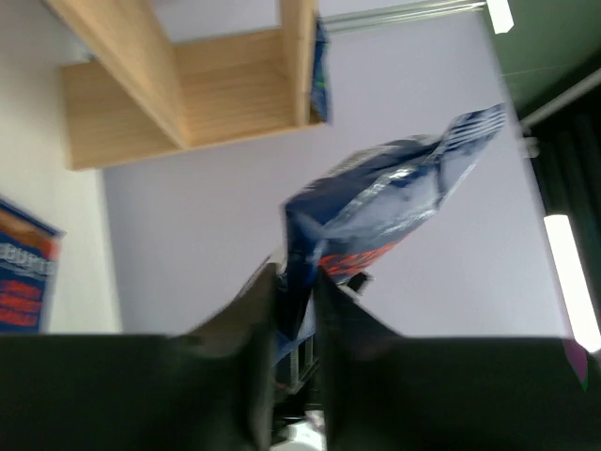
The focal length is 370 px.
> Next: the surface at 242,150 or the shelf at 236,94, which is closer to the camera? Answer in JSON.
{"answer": "shelf at 236,94"}
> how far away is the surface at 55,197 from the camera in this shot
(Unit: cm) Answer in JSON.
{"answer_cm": 58.7}
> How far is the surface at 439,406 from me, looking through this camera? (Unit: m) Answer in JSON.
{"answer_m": 0.030}
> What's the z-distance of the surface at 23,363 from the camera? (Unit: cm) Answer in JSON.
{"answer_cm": 3.2}
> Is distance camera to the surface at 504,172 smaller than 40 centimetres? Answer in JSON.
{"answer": false}
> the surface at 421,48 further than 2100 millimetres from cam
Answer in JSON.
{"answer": false}
